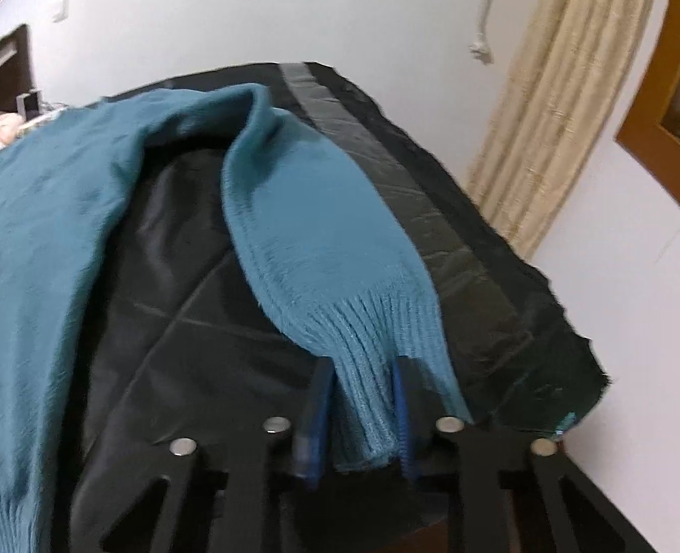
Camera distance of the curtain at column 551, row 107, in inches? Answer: 23 in
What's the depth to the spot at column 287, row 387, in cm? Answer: 12 cm
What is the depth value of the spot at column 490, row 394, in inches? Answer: 5 in
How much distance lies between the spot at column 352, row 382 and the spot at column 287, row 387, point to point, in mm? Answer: 34 mm
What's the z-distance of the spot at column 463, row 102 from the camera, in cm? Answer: 86 cm
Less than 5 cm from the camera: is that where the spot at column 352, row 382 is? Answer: No
